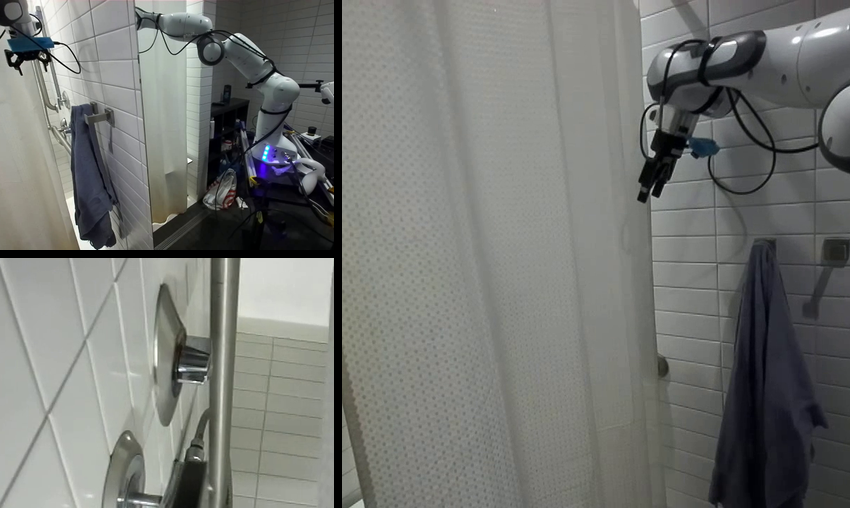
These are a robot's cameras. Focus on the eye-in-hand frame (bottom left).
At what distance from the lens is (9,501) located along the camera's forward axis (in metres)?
0.308

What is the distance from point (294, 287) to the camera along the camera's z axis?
1.660 m

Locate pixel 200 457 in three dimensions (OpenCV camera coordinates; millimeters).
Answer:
(58, 130, 909)

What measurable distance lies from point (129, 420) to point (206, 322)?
395mm

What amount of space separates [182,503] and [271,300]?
164.5 cm

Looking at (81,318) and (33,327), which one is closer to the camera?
(33,327)

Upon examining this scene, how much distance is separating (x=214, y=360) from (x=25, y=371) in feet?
1.703

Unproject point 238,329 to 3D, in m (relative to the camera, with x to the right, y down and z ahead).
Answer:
(0.241, -0.180, 1.751)

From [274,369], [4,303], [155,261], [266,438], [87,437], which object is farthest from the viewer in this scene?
[274,369]

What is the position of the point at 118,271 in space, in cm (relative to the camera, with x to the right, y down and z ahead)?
(-3.9, -9.2, 45.7)

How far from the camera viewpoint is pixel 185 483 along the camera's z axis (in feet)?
0.453

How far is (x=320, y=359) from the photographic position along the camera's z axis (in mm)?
1630

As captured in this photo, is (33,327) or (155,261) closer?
(33,327)

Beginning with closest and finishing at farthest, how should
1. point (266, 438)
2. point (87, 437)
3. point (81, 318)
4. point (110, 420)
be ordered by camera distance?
point (81, 318) → point (87, 437) → point (110, 420) → point (266, 438)

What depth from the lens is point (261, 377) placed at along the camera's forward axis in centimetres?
157.2

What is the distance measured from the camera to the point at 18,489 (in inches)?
12.48

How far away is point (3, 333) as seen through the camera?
0.284 m

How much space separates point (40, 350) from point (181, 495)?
0.702ft

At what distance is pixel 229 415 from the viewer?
0.919 metres

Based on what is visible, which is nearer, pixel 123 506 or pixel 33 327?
pixel 33 327

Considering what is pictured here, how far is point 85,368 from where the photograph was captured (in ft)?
1.329

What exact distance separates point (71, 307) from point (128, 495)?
0.764ft

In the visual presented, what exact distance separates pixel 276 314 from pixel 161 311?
3.887 ft
